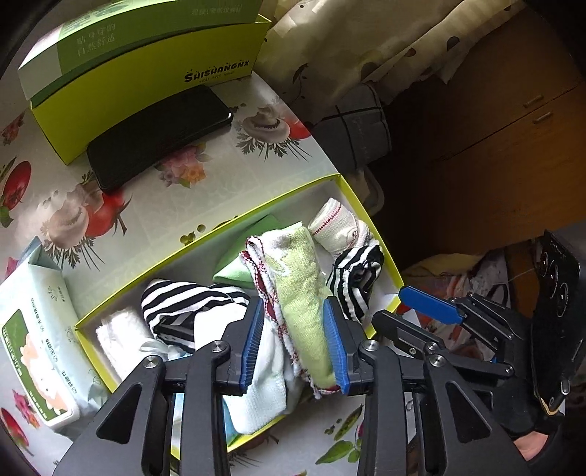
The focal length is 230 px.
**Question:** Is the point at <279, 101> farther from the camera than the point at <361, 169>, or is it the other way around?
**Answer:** The point at <361, 169>

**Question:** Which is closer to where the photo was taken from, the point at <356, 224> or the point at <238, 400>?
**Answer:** The point at <238, 400>

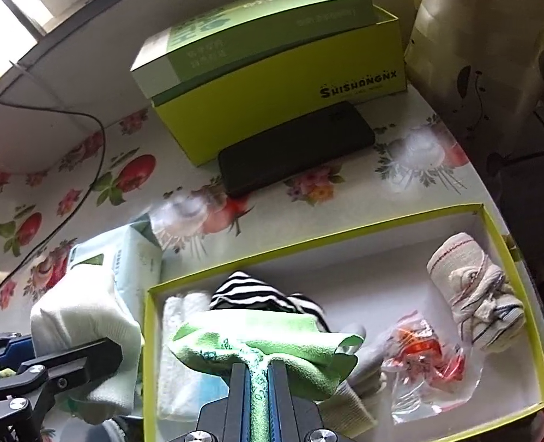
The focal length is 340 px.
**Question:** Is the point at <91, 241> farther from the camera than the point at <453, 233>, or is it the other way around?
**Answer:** The point at <91, 241>

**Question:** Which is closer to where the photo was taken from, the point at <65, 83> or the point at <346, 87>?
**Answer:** The point at <346, 87>

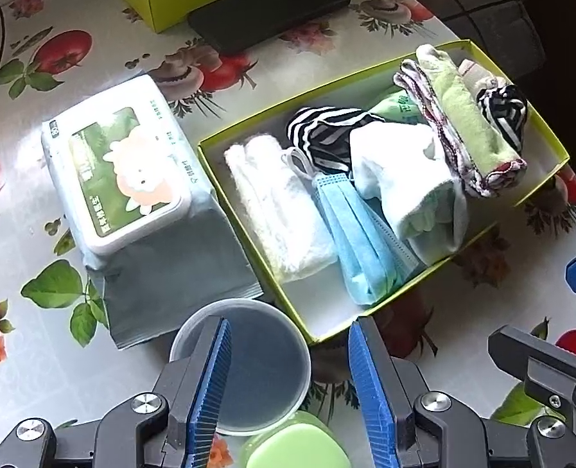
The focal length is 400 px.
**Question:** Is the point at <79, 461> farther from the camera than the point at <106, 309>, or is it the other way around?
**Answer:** The point at <106, 309>

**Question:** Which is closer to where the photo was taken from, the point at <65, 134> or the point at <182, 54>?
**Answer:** The point at <65, 134>

